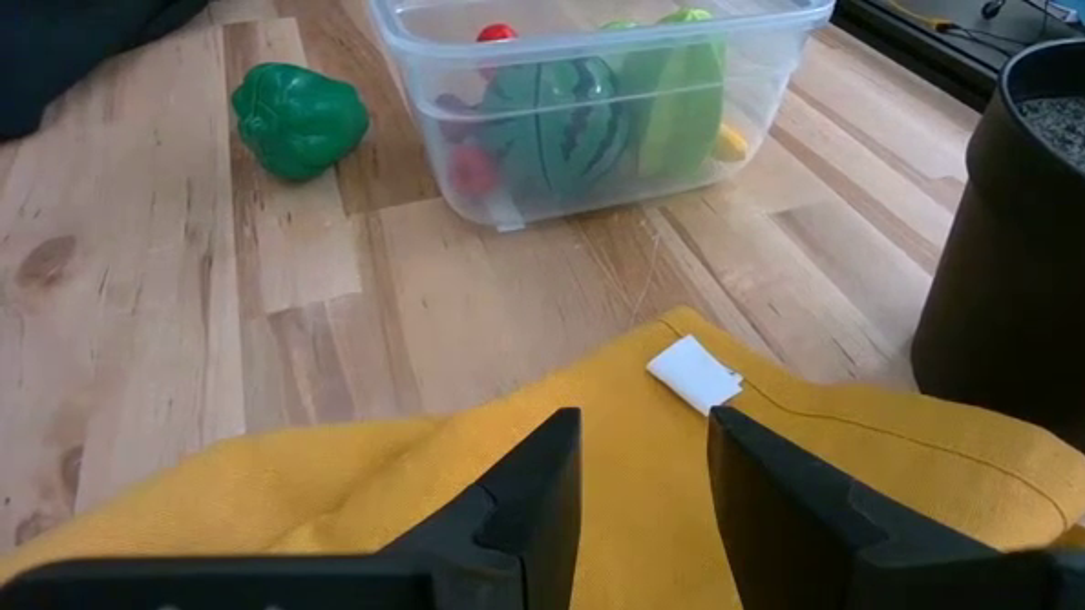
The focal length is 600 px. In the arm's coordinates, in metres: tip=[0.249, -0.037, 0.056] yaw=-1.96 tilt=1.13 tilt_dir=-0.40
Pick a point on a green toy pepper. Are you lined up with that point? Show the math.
Green toy pepper: at (302, 112)
Going straight down, the gripper lands at: (623, 575)
Gap right in the image ≈ -0.131 m
Gap up in the image ≈ 0.173 m
Image right, in the arm's axes = (cos(yaw), sin(yaw)) = (cos(-1.96), sin(-1.96)) = (-0.379, -0.925)
Image up, in the arm's axes = (-sin(yaw), cos(yaw)) = (0.925, -0.379)
Move = gap right × image right + gap up × image up = -0.131 × (-0.379, -0.925) + 0.173 × (0.925, -0.379) = (0.210, 0.056) m
Goal = tip + move = (0.249, -0.037) + (0.210, 0.056) = (0.459, 0.019) m
Distance to move = √(0.210² + 0.056²) = 0.217 m
Lined up (within 0.02 m)? 0.217 ≥ 0.02, so no
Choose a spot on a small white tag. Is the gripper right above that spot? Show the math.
Small white tag: at (704, 382)
Going straight down, the gripper lands at: (623, 575)
Gap right in the image ≈ 0.026 m
Gap up in the image ≈ 0.056 m
Image right, in the arm's axes = (cos(yaw), sin(yaw)) = (cos(-1.96), sin(-1.96)) = (-0.379, -0.925)
Image up, in the arm's axes = (-sin(yaw), cos(yaw)) = (0.925, -0.379)
Move = gap right × image right + gap up × image up = 0.026 × (-0.379, -0.925) + 0.056 × (0.925, -0.379) = (0.042, -0.045) m
Goal = tip + move = (0.249, -0.037) + (0.042, -0.045) = (0.291, -0.082) m
Distance to move = √(0.042² + (-0.045)²) = 0.062 m
Lined up (within 0.02 m)? 0.062 ≥ 0.02, so no
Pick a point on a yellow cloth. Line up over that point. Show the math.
Yellow cloth: at (322, 490)
Going straight down, the gripper lands at: (623, 575)
Gap right in the image ≈ -0.080 m
Gap up in the image ≈ 0.017 m
Image right, in the arm's axes = (cos(yaw), sin(yaw)) = (cos(-1.96), sin(-1.96)) = (-0.379, -0.925)
Image up, in the arm's axes = (-sin(yaw), cos(yaw)) = (0.925, -0.379)
Move = gap right × image right + gap up × image up = -0.080 × (-0.379, -0.925) + 0.017 × (0.925, -0.379) = (0.046, 0.068) m
Goal = tip + move = (0.249, -0.037) + (0.046, 0.068) = (0.295, 0.031) m
Distance to move = √(0.046² + 0.068²) = 0.082 m
Lined up already (within 0.02 m)? 0.082 ≥ 0.02, so no
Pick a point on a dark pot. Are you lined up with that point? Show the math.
Dark pot: at (1042, 340)
Going straight down, the gripper lands at: (623, 575)
Gap right in the image ≈ 0.107 m
Gap up in the image ≈ 0.044 m
Image right, in the arm's axes = (cos(yaw), sin(yaw)) = (cos(-1.96), sin(-1.96)) = (-0.379, -0.925)
Image up, in the arm's axes = (-sin(yaw), cos(yaw)) = (0.925, -0.379)
Move = gap right × image right + gap up × image up = 0.107 × (-0.379, -0.925) + 0.044 × (0.925, -0.379) = (0.000, -0.116) m
Goal = tip + move = (0.249, -0.037) + (0.000, -0.116) = (0.249, -0.153) m
Distance to move = √(0.000² + (-0.116)²) = 0.116 m
Lined up (within 0.02 m)? 0.116 ≥ 0.02, so no
